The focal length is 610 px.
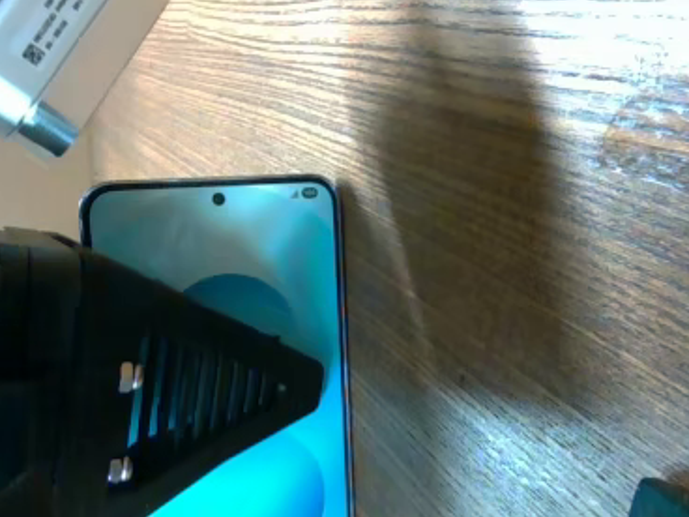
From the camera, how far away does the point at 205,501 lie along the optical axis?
16.6 cm

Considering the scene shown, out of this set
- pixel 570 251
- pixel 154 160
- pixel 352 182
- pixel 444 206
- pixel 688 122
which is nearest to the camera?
pixel 688 122

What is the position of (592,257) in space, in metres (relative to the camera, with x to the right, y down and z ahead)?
(0.041, 0.000, 0.101)

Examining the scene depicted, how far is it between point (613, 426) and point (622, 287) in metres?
0.024

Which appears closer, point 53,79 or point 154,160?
point 53,79

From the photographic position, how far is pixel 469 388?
0.434ft

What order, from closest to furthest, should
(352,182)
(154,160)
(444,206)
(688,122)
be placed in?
1. (688,122)
2. (444,206)
3. (352,182)
4. (154,160)

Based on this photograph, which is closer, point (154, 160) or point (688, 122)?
point (688, 122)

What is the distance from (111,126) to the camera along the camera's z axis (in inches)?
21.79

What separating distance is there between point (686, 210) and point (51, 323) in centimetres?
10.8

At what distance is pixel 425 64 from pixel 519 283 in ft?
0.178

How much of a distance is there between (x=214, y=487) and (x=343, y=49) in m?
0.126

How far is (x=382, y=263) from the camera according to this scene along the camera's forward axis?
6.30 inches

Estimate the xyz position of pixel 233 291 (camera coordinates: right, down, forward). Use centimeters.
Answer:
(-3.1, 0.9, 16.6)

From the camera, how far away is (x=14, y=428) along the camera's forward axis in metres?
0.102

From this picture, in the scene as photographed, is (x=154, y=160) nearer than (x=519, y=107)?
No

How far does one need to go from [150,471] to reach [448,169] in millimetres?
96

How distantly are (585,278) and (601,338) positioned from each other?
0.034ft

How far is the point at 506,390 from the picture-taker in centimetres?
12.2

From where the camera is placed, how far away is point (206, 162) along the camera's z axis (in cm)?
29.6

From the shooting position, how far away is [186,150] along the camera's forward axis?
33.0cm

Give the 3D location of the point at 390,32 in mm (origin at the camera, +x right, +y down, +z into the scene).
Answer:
(11, -54, 148)

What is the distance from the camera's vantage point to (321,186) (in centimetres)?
17.2
